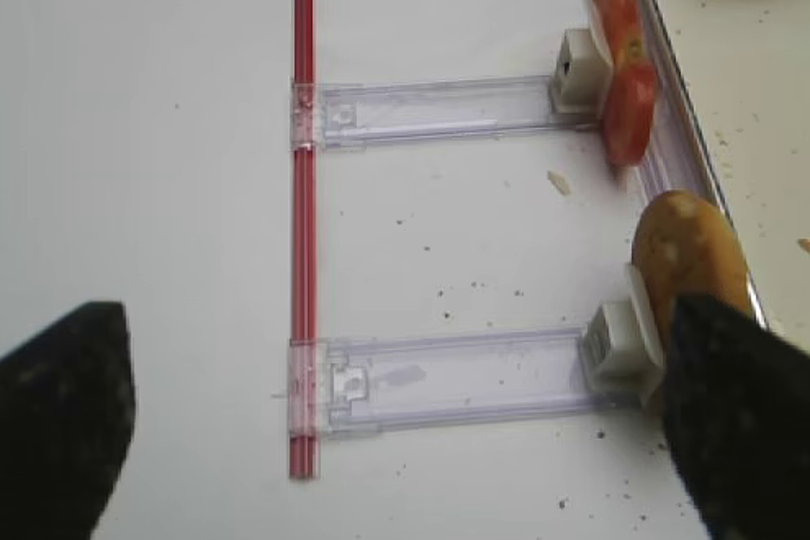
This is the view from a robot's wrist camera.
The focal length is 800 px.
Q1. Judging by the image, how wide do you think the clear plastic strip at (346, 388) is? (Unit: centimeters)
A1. 3.6 cm.

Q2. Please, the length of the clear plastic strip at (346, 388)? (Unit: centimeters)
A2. 12.2 cm.

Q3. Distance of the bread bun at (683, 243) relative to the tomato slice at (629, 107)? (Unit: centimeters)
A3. 8.8 cm.

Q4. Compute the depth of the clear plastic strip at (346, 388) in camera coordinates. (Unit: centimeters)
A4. 33.2 cm.

